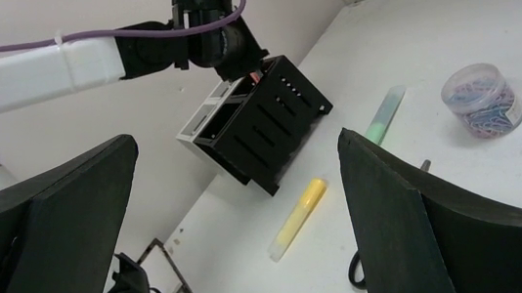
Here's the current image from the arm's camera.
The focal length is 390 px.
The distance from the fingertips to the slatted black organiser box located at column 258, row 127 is 449 mm.
